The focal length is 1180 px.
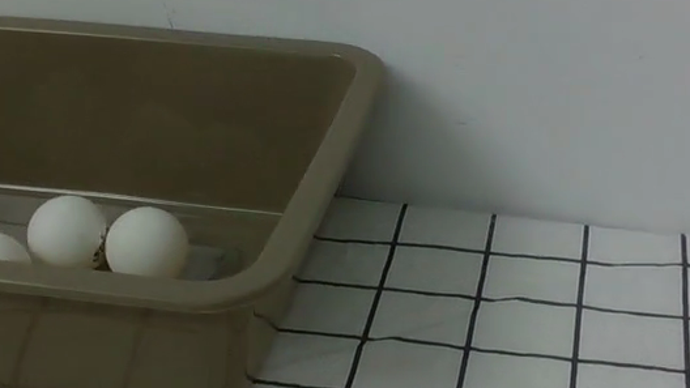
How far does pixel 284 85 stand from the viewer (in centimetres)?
60.4

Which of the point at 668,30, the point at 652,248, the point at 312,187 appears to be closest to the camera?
the point at 312,187

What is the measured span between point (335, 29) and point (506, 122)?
9.9 centimetres

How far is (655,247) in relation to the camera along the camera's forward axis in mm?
608

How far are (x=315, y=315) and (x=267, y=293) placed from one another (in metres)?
0.14

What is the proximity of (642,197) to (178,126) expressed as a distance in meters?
0.24

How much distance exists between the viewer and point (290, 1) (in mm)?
605

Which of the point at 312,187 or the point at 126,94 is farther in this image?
the point at 126,94

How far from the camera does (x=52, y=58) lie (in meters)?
0.62

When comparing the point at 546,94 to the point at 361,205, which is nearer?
the point at 546,94

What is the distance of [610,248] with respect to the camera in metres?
0.61

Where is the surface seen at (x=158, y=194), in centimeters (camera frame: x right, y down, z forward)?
(-10.2, 0.0, 64.9)

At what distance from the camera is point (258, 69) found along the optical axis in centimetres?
60.3

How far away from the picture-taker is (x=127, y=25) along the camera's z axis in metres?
0.64

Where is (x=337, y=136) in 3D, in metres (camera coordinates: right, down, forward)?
(-0.003, -0.025, 0.528)

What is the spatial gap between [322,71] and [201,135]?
0.254 ft

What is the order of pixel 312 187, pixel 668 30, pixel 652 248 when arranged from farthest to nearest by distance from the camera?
pixel 652 248, pixel 668 30, pixel 312 187

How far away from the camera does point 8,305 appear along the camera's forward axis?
457 millimetres

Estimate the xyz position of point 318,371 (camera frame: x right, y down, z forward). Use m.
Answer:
(-0.012, 0.080, 0.527)

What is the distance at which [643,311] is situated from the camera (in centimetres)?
56.2

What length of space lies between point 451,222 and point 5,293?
0.27 meters

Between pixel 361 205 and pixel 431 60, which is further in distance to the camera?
pixel 361 205

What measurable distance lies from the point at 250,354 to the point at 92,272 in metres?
0.08
